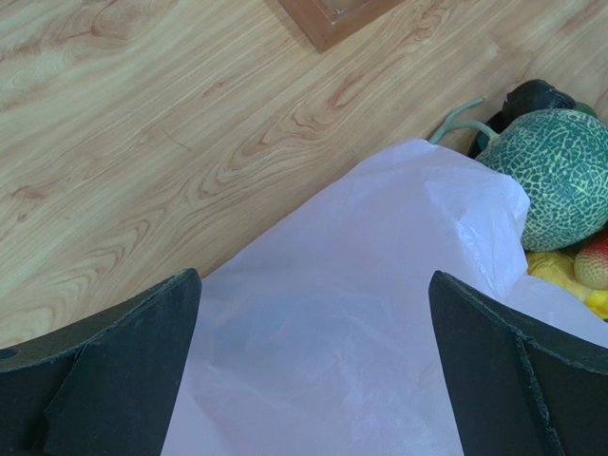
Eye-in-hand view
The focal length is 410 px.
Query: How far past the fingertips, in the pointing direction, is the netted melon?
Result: 16.8 cm
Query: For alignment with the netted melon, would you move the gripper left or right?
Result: Right
